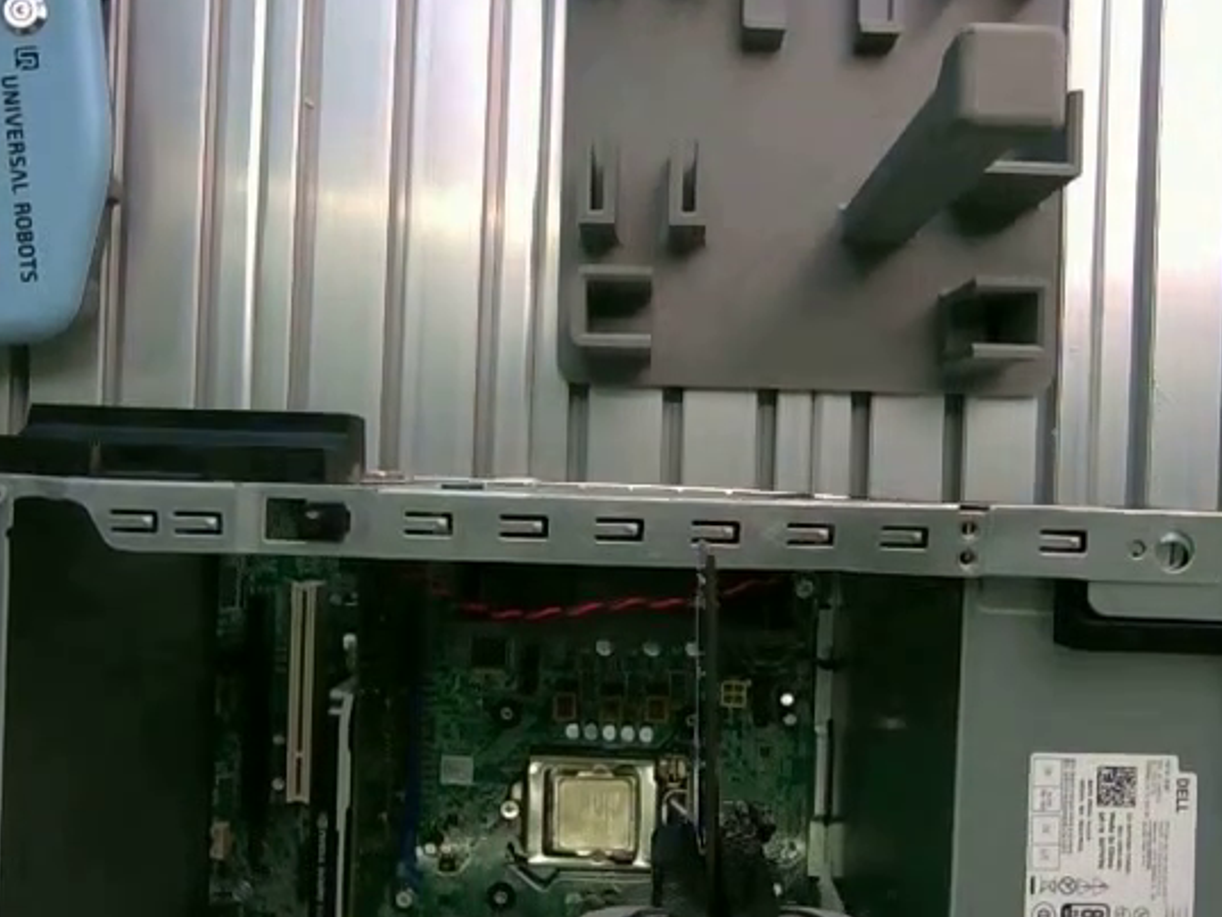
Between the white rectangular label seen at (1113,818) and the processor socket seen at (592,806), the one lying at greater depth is the processor socket.
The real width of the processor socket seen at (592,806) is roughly 5.2 cm.
